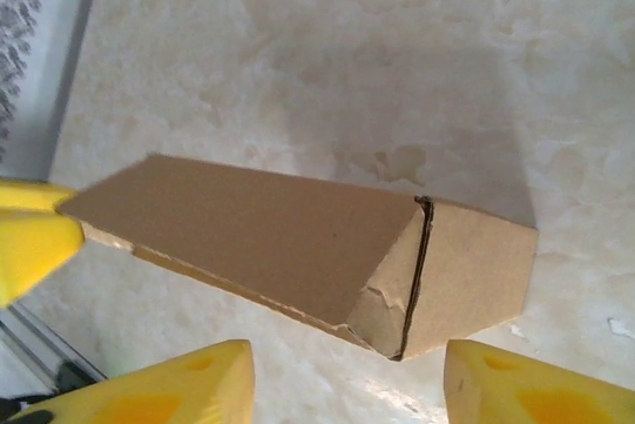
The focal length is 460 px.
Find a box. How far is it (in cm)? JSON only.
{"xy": [286, 236], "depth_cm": 14.2}
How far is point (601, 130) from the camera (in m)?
0.253
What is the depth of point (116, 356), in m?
0.473
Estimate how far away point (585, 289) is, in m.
0.247
